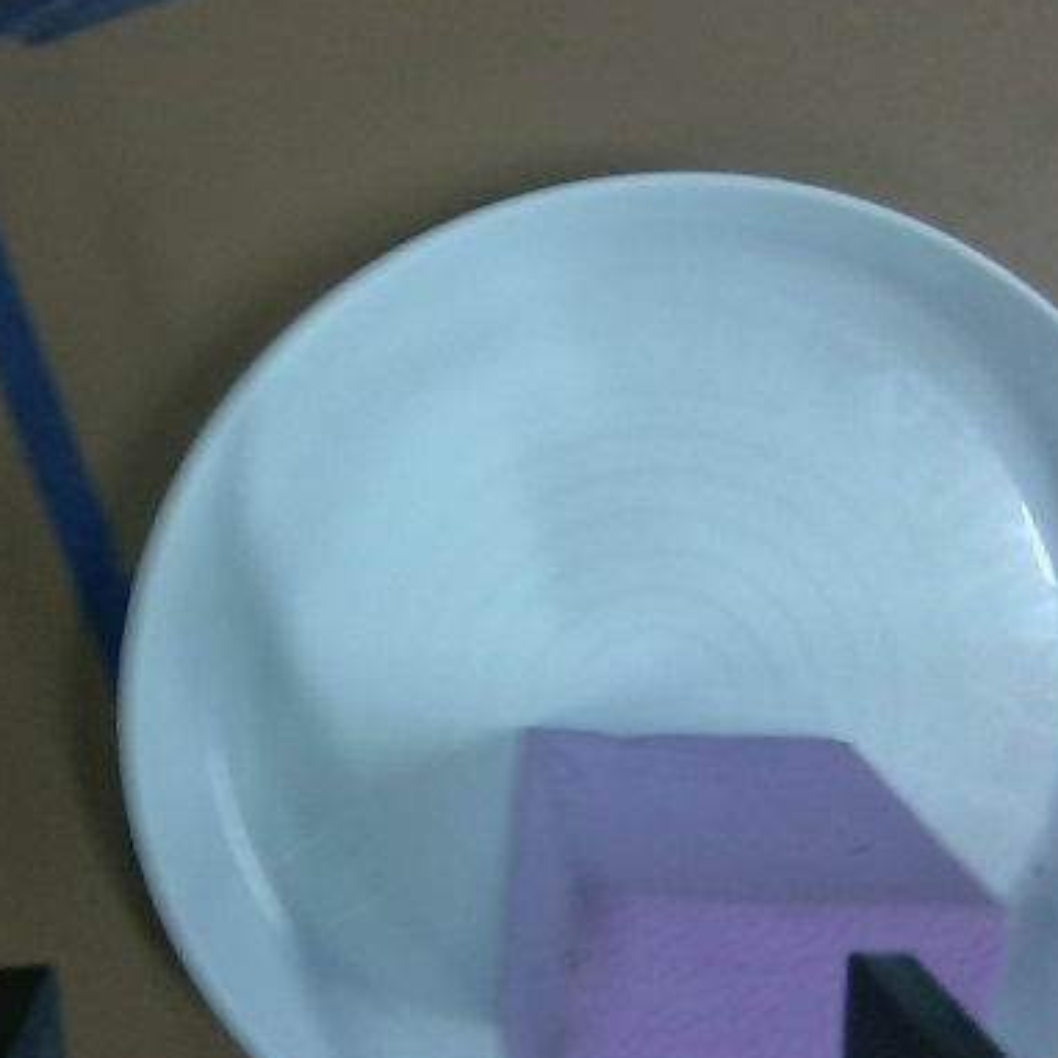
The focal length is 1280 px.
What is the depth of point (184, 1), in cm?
24.2
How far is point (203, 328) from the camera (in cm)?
25.4
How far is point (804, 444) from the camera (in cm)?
25.3
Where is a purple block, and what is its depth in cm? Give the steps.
Location: (696, 876)
Edges: (508, 959), (1001, 959)
Apparent span = 1001 - 508 = 493 px
Actual span ≈ 8.9 cm
Depth = focal length × actual span / apparent span = 1280 × 8.9 / 493 = 23.1 cm
